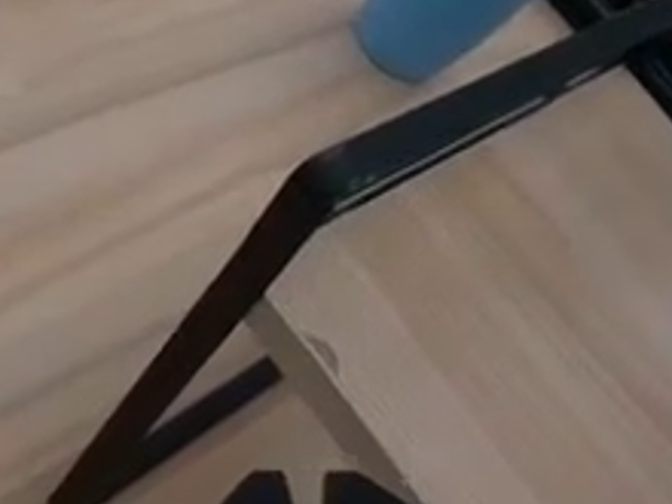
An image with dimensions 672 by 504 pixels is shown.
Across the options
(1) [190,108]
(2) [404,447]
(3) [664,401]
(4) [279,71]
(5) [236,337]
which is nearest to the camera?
(2) [404,447]

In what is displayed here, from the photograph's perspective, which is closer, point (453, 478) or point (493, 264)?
point (453, 478)

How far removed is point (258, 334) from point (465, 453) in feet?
0.174

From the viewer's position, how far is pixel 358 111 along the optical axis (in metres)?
0.511

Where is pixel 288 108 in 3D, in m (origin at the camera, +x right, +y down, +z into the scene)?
(-0.024, -0.068, 0.484)

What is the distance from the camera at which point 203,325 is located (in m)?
0.224

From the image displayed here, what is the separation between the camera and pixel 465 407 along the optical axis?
228mm

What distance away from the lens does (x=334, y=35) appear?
21.13 inches

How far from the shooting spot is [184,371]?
0.776 ft

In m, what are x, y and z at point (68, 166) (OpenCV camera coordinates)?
(-0.107, -0.034, 0.392)

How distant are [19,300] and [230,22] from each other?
206 millimetres

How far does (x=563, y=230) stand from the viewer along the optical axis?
285 mm

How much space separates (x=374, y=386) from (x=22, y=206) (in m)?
0.204

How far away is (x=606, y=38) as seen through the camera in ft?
0.938

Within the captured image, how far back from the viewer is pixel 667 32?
316mm

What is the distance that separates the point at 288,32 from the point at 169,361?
31.1 centimetres

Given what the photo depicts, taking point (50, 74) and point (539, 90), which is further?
point (50, 74)

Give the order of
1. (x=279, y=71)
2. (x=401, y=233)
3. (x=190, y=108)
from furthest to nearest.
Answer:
(x=279, y=71) > (x=190, y=108) > (x=401, y=233)

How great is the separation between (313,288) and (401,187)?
1.84 inches

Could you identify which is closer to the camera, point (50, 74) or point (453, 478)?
point (453, 478)

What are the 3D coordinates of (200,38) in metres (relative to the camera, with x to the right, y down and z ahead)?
(-0.066, -0.100, 0.477)

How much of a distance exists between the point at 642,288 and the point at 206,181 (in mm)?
201

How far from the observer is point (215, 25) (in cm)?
48.8
